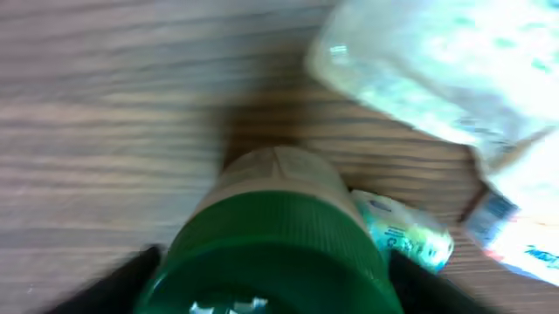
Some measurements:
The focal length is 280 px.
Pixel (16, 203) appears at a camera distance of 14.8 cm.
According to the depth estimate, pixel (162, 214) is 15.3 cm from the camera.
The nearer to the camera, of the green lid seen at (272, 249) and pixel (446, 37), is the green lid seen at (272, 249).
